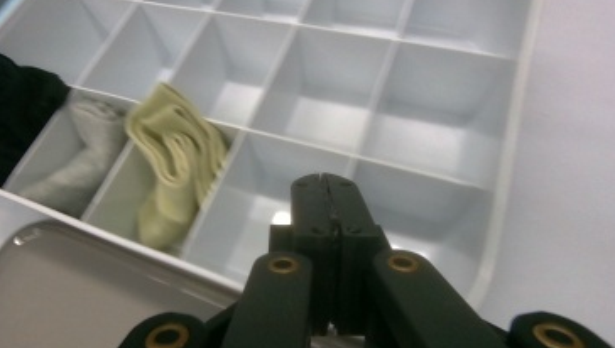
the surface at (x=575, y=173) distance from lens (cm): 23
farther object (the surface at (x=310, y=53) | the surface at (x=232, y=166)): surface at (x=310, y=53)
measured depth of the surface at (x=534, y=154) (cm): 23
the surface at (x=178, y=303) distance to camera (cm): 21
